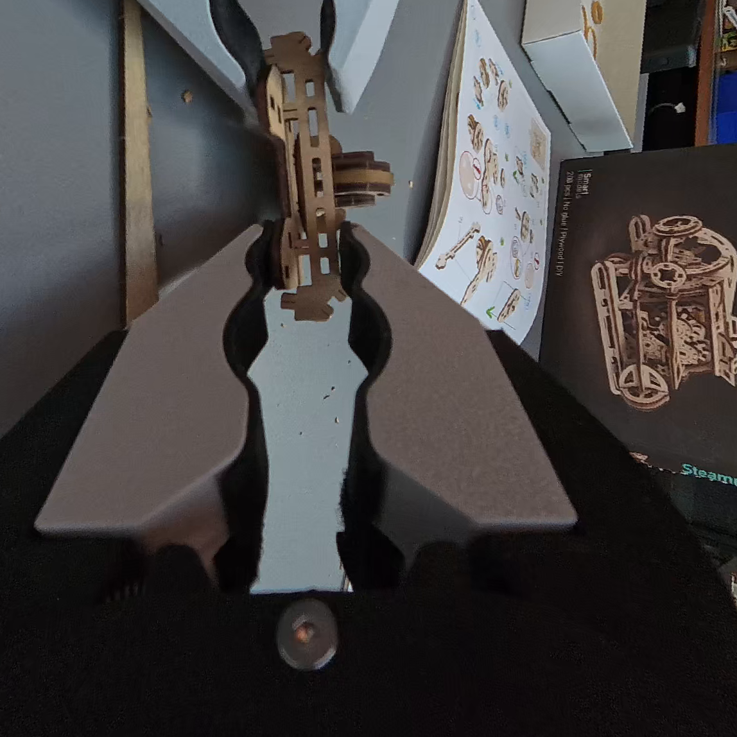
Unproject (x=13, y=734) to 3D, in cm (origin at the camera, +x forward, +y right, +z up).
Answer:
(4.8, -3.1, -3.0)

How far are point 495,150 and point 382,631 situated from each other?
25.4cm

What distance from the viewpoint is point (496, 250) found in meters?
0.265

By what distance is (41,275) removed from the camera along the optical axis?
3.93 inches

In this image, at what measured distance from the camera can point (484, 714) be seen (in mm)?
53

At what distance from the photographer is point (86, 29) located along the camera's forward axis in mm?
95

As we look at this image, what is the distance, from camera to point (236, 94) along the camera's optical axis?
114mm

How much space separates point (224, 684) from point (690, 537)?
0.056 metres

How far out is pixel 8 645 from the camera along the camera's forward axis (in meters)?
0.055

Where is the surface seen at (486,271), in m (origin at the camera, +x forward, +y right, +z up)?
(0.260, 0.057, 0.053)

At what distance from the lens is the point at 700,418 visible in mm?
326

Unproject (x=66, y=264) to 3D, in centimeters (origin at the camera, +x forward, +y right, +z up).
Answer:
(10.3, -6.6, 2.4)

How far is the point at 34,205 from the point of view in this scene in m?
0.095

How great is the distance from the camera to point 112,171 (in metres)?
0.107
